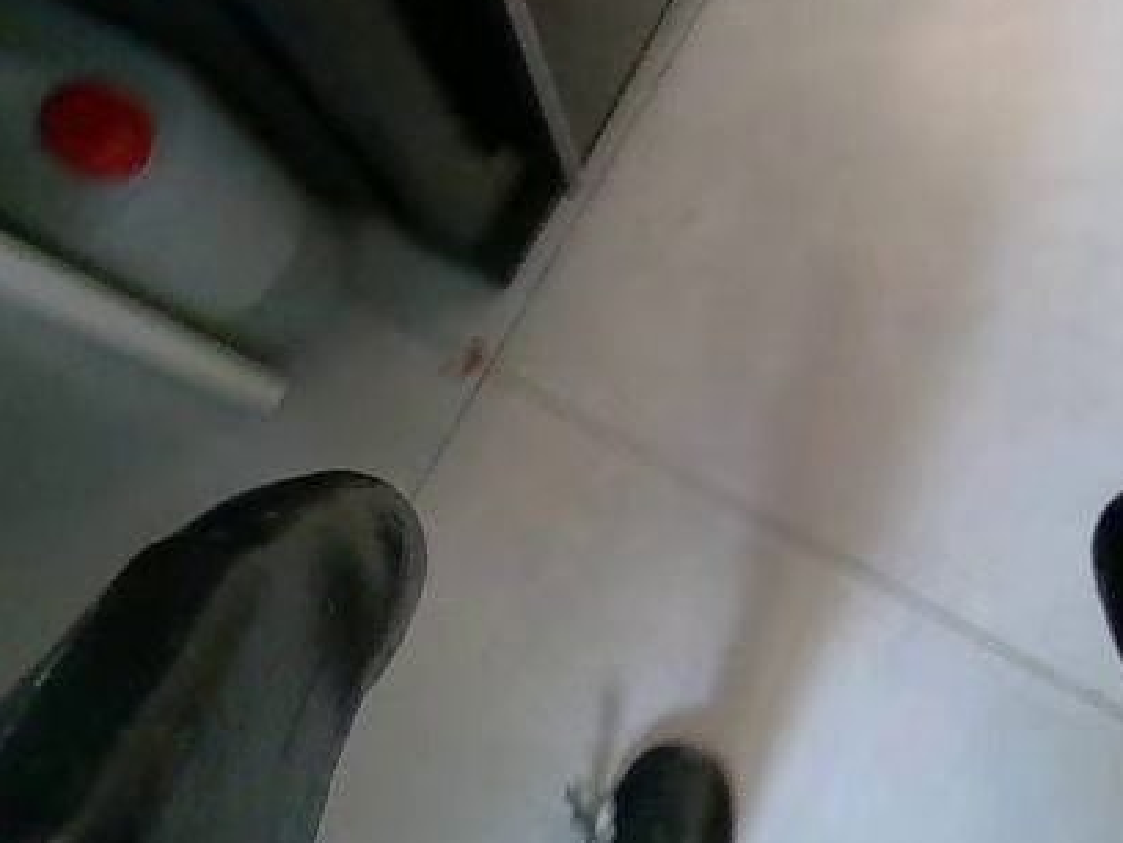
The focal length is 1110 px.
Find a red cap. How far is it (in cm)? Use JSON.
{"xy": [83, 133], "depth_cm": 48.6}
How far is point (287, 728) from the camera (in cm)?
7.9
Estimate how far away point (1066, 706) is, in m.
0.62
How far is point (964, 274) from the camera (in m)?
0.67
